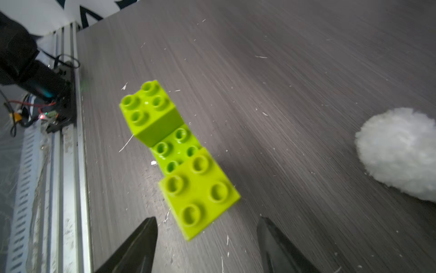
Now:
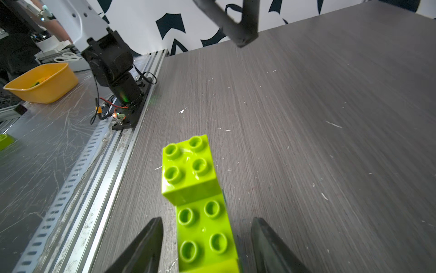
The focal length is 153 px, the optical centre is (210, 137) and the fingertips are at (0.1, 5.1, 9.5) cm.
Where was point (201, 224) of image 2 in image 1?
[176, 149]
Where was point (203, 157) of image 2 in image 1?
[159, 95]
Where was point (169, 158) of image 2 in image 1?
[128, 108]
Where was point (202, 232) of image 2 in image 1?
[178, 154]
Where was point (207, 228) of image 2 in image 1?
[181, 150]
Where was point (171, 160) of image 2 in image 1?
[132, 110]
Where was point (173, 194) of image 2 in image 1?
[144, 133]
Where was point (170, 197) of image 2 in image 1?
[142, 138]
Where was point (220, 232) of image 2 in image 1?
[191, 145]
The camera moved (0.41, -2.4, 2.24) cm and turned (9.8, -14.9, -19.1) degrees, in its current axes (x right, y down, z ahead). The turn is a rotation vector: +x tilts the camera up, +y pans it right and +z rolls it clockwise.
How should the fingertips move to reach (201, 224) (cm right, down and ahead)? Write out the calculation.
In image 1: (176, 149)
Lens distortion: small, but non-square pixels can throw off triangulation
Estimated depth ≈ 8.6 cm
Right of the camera ≈ -0.5 cm
Down from the camera ≈ 4.6 cm
Offset = (right, down, depth) - fingertips = (-0.5, 4.6, 8.6) - (0.1, 5.1, 9.5) = (-0.6, -0.5, -0.9) cm
Between the fingers? yes
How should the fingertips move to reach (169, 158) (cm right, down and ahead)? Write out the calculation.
In image 1: (128, 108)
Lens distortion: small, but non-square pixels can throw off triangulation
Estimated depth ≈ 9.6 cm
Right of the camera = (x - centre x) × depth / focal length = (169 - 210) × 9.6 / 153 = -2.6 cm
Down from the camera = (y - centre y) × depth / focal length = (158 - 137) × 9.6 / 153 = 1.3 cm
Offset = (right, down, depth) - fingertips = (-2.6, 1.3, 9.6) - (0.1, 5.1, 9.5) = (-2.7, -3.8, 0.1) cm
Between the fingers? no
